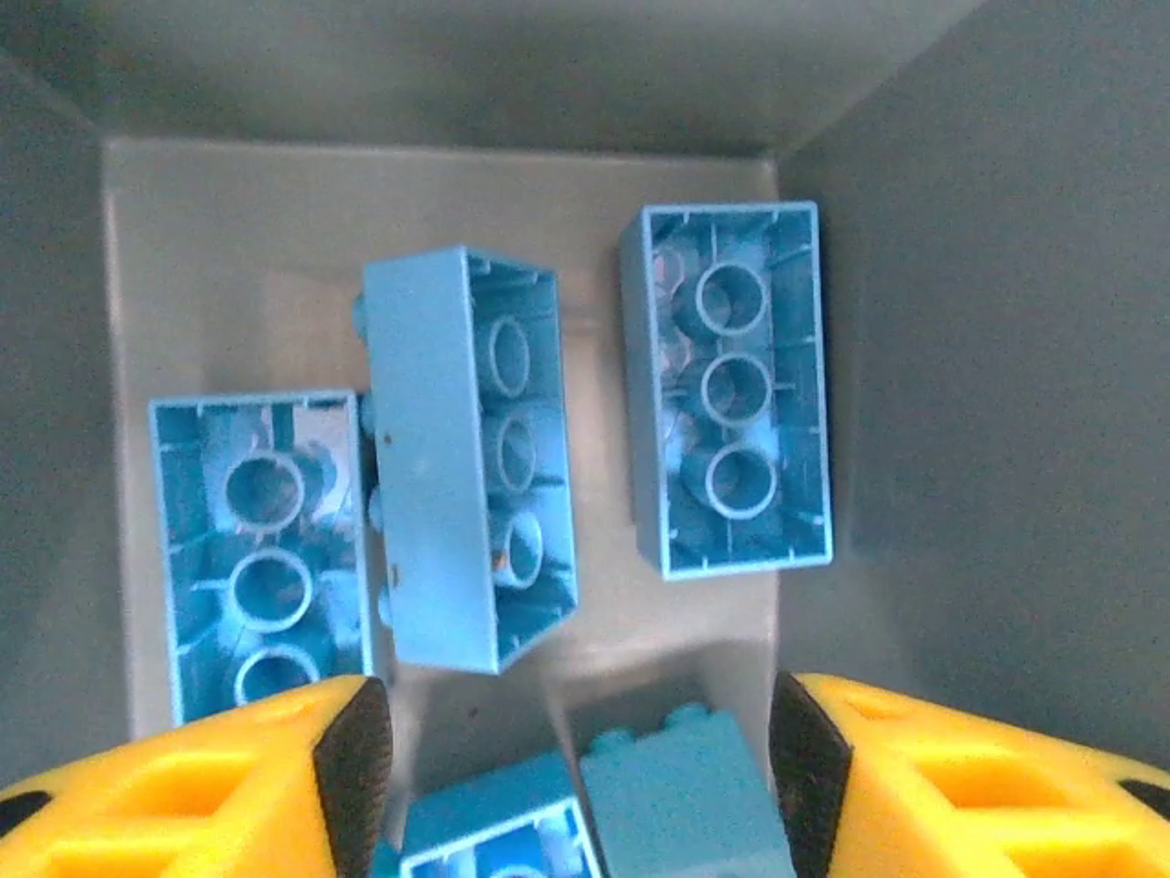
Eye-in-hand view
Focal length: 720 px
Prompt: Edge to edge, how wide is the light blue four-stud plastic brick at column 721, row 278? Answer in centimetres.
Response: 4 cm

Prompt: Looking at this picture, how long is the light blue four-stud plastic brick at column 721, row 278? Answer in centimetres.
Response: 7 cm

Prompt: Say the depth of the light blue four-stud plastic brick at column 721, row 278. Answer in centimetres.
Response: 14 cm

